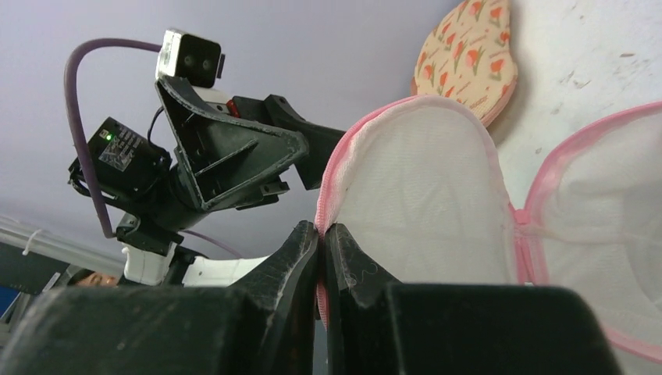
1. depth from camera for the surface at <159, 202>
approximately 0.314m
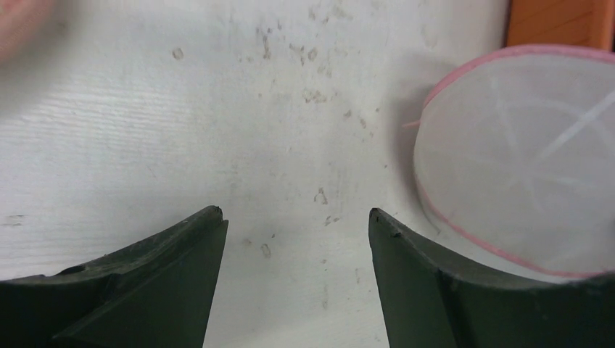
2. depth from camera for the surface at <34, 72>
approximately 0.162m
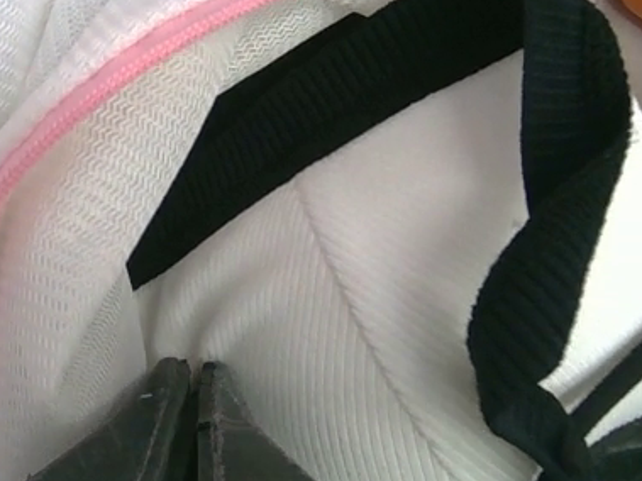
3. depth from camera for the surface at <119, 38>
approximately 0.102m
